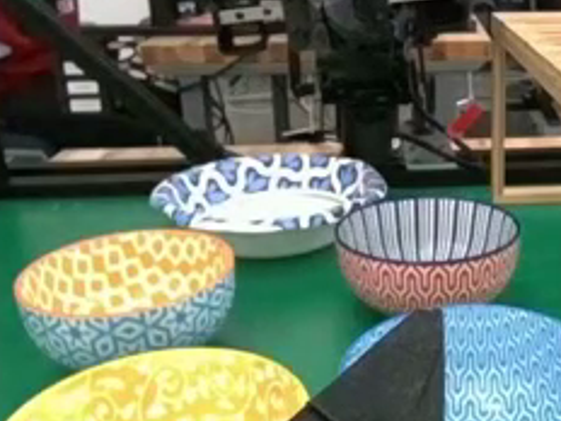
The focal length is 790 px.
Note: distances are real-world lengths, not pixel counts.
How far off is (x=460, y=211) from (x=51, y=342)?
0.881ft

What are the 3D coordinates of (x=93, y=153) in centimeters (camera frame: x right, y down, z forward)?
(-19.0, -6.0, 89.4)

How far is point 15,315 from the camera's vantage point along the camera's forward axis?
56.7cm

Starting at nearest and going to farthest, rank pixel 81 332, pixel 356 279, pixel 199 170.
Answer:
pixel 81 332, pixel 356 279, pixel 199 170

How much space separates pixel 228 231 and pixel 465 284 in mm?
202

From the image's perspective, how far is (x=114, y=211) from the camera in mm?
752

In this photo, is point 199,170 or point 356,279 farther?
point 199,170

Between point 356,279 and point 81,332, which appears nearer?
point 81,332

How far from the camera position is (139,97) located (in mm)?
759

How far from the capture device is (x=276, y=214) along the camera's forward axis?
0.69 m

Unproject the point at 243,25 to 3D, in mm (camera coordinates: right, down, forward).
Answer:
(-26, -141, 624)

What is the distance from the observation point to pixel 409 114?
787 mm

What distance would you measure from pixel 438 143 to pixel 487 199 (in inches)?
3.61

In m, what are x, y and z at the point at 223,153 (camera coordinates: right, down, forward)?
(-0.049, -0.054, 0.778)

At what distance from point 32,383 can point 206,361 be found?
6.06 inches

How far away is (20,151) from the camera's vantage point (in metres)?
0.87

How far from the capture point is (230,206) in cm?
70.3

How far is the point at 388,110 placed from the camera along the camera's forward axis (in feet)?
2.43

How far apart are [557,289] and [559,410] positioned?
0.20 metres

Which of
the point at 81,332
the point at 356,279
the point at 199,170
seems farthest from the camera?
the point at 199,170

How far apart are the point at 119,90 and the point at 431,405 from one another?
2.315 feet

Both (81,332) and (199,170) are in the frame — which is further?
(199,170)

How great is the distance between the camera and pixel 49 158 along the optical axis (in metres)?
0.87
